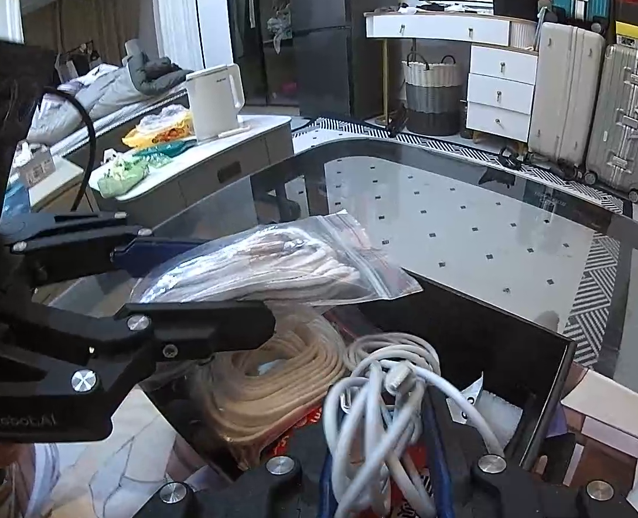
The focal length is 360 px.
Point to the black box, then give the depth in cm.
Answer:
(532,367), 12.9 cm

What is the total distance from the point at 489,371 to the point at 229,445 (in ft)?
0.39

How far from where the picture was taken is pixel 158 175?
34.24 inches

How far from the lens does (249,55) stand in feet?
8.53

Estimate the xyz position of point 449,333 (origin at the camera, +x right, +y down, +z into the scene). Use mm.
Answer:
(60, 34, 157)

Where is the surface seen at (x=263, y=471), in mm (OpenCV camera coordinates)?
(-15, 49, 74)

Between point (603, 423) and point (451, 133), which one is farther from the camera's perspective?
point (451, 133)

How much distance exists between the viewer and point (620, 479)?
114 millimetres

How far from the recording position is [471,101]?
5.360 ft

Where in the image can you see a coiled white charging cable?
(380,413)

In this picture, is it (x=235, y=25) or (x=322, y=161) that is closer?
(x=322, y=161)

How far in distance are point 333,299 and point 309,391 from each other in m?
0.04

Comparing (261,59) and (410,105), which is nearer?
(410,105)

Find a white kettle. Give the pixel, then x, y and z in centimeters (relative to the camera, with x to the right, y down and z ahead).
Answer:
[213, 99], at (-34.0, -49.3, 100.4)

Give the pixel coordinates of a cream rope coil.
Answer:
[270, 384]

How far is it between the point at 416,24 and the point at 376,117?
2.421ft

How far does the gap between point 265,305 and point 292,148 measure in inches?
42.54

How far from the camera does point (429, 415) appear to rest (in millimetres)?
88

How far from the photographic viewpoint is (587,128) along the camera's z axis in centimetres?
124.9

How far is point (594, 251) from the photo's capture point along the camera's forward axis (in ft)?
0.96

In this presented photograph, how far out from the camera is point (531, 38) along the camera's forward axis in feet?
4.13
